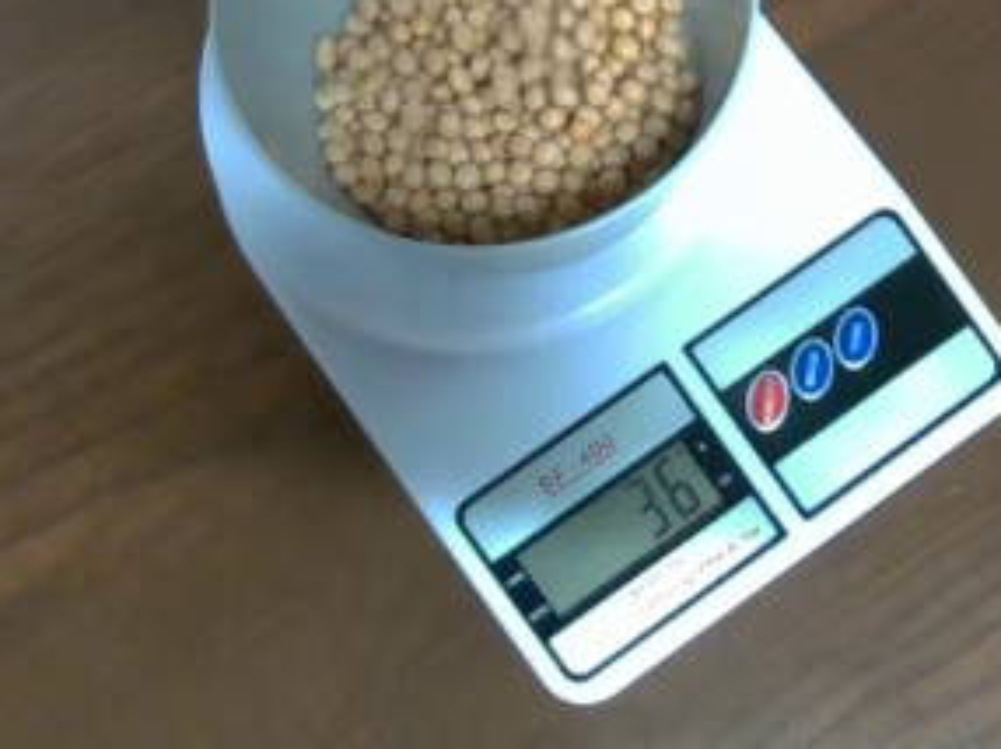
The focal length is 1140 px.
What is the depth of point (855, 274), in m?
0.300
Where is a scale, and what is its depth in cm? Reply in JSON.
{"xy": [733, 456], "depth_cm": 29.6}
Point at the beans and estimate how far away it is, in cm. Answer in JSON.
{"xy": [502, 75], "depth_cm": 27.8}
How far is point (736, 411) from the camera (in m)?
0.297
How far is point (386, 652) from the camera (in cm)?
30.8
